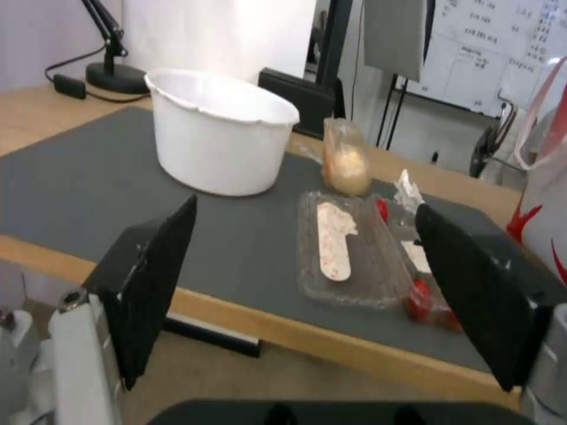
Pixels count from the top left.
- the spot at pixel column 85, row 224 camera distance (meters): 0.290
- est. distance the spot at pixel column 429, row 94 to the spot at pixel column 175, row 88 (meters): 3.113
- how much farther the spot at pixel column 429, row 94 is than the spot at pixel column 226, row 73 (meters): 2.094
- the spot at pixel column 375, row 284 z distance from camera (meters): 0.317
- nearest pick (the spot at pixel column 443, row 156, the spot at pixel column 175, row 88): spot at pixel column 175, row 88
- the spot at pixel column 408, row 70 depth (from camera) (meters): 1.838
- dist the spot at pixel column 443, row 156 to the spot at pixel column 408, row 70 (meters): 1.838
